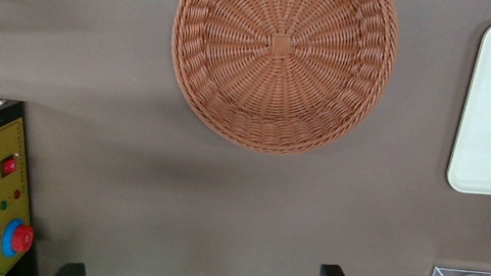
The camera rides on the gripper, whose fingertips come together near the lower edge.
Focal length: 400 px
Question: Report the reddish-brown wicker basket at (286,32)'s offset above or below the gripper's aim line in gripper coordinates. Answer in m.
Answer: Move the gripper 0.141 meters up.

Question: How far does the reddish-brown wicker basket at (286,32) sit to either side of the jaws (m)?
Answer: That's 0.085 meters right.

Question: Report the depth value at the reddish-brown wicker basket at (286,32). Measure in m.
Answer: 0.549 meters, roughly.

